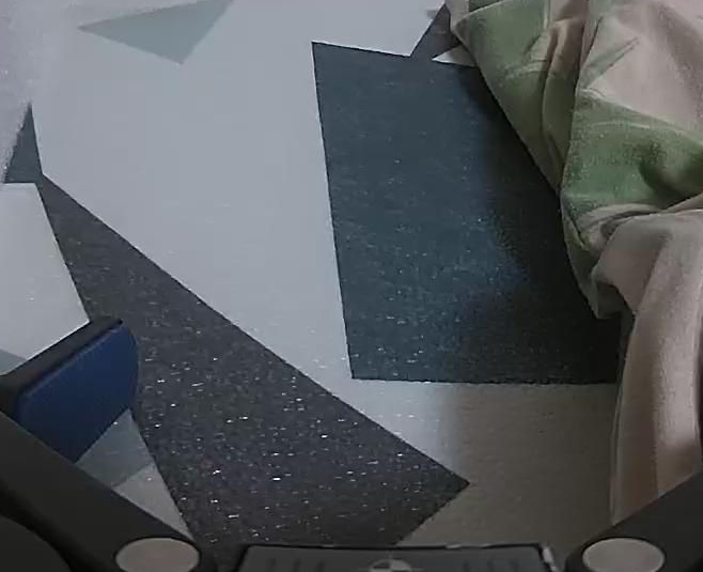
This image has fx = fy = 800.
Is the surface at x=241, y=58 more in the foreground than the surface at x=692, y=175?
no
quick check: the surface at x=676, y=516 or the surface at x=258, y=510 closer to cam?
the surface at x=676, y=516
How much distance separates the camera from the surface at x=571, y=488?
6.4 inches
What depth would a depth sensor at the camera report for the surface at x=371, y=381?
6.9 inches
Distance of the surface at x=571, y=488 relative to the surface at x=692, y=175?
3.2 inches
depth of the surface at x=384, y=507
6.0 inches
